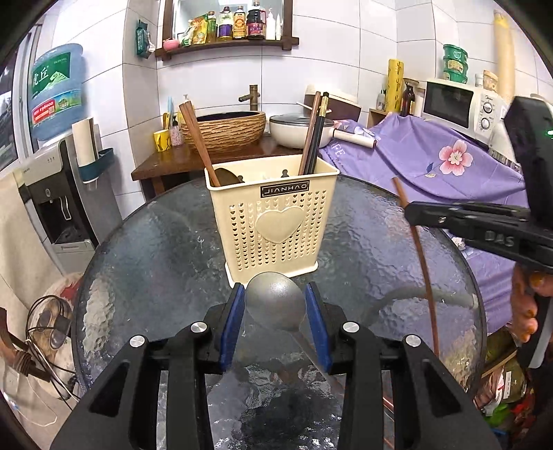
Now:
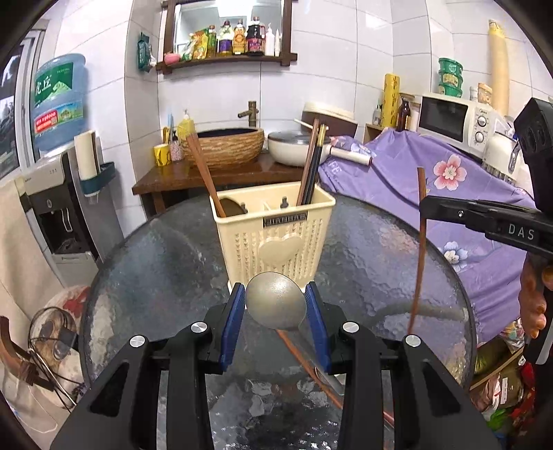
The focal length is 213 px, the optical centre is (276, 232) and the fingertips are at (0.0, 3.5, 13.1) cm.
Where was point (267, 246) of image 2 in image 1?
[266, 218]
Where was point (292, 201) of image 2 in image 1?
[293, 173]
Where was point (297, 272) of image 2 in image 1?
[299, 251]
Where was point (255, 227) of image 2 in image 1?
[252, 197]
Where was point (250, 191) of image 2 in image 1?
[248, 163]
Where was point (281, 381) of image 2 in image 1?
[281, 369]
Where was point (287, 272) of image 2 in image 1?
[288, 250]
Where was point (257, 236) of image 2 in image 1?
[254, 207]
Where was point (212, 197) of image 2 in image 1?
[206, 169]
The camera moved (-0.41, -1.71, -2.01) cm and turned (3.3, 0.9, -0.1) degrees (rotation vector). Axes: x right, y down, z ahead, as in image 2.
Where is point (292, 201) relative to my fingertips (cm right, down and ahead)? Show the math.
Match in image 1: (293, 173)
Lens distortion: small
Without the rotation = (293, 173) rotated by (-3.3, -0.9, 0.1) degrees = (290, 186)
Shift in y = 186 − 201 = -15 px
Pixels from centre = 186 − 232 = -46 px
Depth = (focal length × move down − pixels from centre × move ahead) / shift = (213 × (-1.71) − (-46) × (-2.01)) / (-15) = (-364.23 − 92.46) / (-15) = -456.69 / (-15) = 30.4 cm
Right of the camera = (x − centre x) × depth / focal length = (292 − 276) × 30.4 / 213 = 2.3 cm
Down from the camera = (y − centre y) × depth / focal length = (201 − 232) × 30.4 / 213 = -4.4 cm
Offset = (right, down, depth) − fingertips = (2.3, -4.4, 30.4) − (0.0, 3.5, 13.1) = (2.3, -7.9, 17.3) cm
Is that point where the fingertips would close? no
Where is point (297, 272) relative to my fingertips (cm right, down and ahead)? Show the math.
Match in image 1: (299, 251)
Lens distortion: small
Without the rotation = (299, 251) rotated by (-3.3, -0.9, 0.1) degrees = (296, 263)
Shift in y = 263 − 272 = -9 px, too small to triangulate
Depth ≈ 29.5 cm
Right of the camera = (x − centre x) × depth / focal length = (297 − 276) × 29.5 / 213 = 2.9 cm
Down from the camera = (y − centre y) × depth / focal length = (272 − 232) × 29.5 / 213 = 5.5 cm
Offset = (right, down, depth) − fingertips = (2.9, 5.5, 29.5) − (0.0, 3.5, 13.1) = (2.9, 2.0, 16.4) cm
Is that point where the fingertips would close? no
